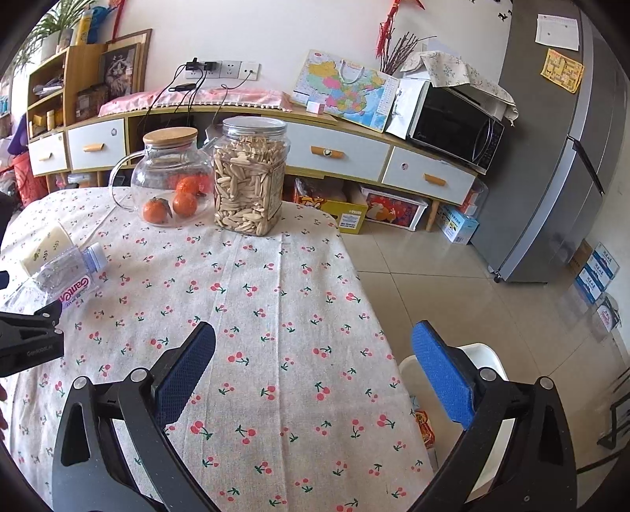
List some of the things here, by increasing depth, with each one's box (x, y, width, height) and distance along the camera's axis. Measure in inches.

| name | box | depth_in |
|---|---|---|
| glass jar | [213, 116, 77, 120] | 10.4 |
| glass jar | [109, 127, 104, 99] | 11.2 |
| orange persimmon | [143, 197, 29, 27] | 11.4 |
| orange persimmon | [176, 176, 23, 20] | 11.8 |
| orange persimmon | [172, 192, 26, 26] | 12.3 |
| white trash bin | [399, 343, 116, 151] | 13.9 |
| black microwave | [407, 81, 97, 92] | 28.5 |
| colorful map | [292, 50, 107, 82] | 33.4 |
| yellow cardboard box | [293, 182, 75, 52] | 36.9 |

